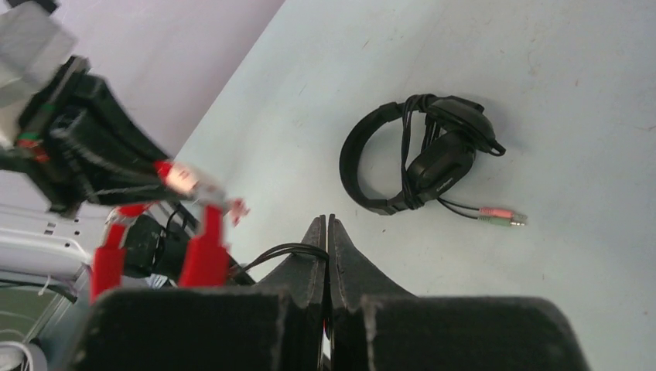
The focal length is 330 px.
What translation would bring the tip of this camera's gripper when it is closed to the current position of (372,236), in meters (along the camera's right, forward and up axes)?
(0.056, 0.288, -0.050)

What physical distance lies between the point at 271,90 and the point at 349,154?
0.961 ft

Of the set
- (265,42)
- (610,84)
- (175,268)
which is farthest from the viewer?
(265,42)

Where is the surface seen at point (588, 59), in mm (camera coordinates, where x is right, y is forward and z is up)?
(303, 389, 149)

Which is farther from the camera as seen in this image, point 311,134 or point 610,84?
point 311,134

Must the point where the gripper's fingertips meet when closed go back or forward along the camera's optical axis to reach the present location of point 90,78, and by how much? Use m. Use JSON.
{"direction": "forward", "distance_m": 0.069}

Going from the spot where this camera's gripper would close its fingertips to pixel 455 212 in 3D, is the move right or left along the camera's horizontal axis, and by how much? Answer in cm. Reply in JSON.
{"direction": "right", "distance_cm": 14.8}

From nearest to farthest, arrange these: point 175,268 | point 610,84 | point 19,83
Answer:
point 19,83, point 610,84, point 175,268

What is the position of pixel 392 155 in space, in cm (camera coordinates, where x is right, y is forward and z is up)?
(8.7, 47.1, 4.2)

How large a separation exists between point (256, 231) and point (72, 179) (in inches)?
13.05

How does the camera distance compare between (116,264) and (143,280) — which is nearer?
(116,264)

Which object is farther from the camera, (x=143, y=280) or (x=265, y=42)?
(x=265, y=42)

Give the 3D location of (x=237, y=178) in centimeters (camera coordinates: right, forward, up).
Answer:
(-17.4, 62.4, 1.4)

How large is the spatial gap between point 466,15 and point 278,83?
0.361 metres

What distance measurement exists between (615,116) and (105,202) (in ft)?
1.624

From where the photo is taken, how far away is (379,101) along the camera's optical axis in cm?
52.4

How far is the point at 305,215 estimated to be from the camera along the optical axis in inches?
20.09

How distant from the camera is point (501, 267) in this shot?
1.143 ft

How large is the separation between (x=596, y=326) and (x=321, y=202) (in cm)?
34.1

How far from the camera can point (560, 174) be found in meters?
0.356

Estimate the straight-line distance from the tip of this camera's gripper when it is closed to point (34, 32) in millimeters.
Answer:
176

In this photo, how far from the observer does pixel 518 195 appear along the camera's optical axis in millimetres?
368

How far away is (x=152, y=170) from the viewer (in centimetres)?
25.2

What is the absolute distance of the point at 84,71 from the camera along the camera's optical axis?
0.223 meters

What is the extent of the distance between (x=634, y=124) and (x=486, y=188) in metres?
0.155

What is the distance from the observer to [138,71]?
700 mm

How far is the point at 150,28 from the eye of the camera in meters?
0.683
